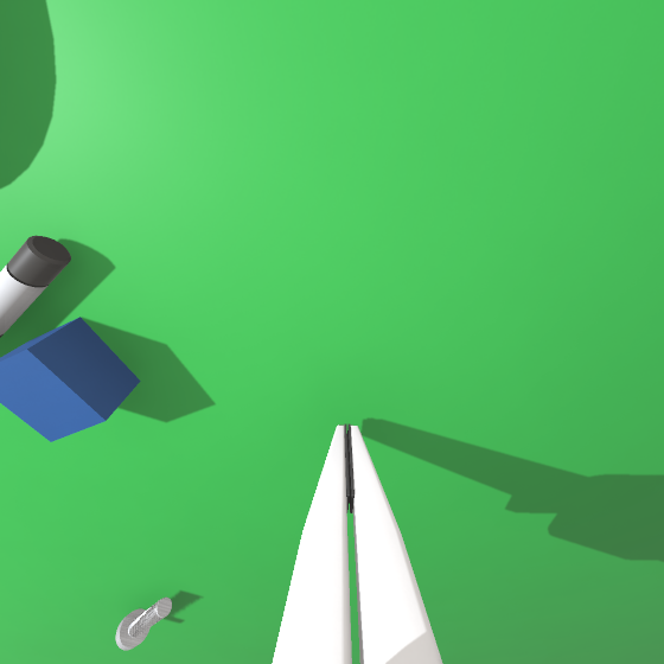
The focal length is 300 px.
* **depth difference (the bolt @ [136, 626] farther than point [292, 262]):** 12cm
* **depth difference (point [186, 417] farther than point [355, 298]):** 3cm
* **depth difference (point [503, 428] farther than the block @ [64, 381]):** 5cm
